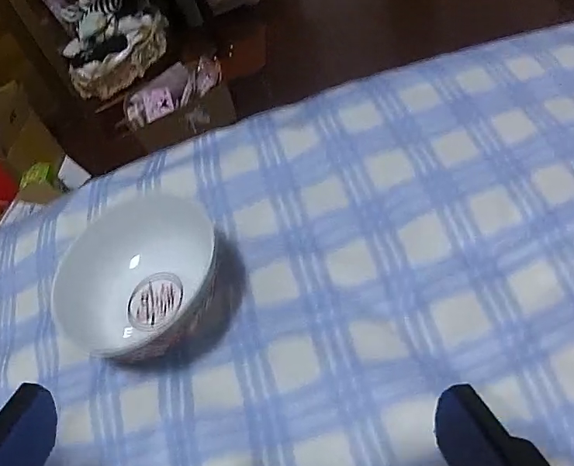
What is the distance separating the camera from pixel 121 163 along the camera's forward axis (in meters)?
1.114

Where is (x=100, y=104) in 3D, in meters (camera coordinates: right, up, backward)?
(-0.476, 0.338, -1.139)

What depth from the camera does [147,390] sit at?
271mm

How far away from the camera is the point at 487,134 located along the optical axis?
317mm

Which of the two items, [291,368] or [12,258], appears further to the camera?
[12,258]

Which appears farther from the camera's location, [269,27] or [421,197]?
[269,27]

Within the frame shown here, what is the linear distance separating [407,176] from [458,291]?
0.090 m

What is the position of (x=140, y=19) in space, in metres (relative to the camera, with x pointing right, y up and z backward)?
(-0.378, 0.573, -1.142)

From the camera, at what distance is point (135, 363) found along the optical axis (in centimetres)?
28.3

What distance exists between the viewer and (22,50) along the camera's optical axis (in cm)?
108.9

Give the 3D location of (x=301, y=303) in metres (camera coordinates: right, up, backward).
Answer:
(0.009, -0.041, -0.279)

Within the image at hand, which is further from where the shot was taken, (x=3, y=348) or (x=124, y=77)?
(x=124, y=77)

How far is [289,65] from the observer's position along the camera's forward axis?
1226 mm

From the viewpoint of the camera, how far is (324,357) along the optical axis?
252 mm

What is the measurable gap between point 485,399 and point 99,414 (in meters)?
0.227

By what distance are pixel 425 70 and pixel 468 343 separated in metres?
0.231

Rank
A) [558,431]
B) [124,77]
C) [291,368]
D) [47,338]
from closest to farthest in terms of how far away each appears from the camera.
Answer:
[558,431] < [291,368] < [47,338] < [124,77]

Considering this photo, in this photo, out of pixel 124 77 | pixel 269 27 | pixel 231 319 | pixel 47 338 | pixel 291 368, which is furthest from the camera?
pixel 269 27

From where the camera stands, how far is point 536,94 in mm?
326

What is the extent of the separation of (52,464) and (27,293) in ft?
0.488

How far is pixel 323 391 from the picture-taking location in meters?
0.243

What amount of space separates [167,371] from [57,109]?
122.7cm
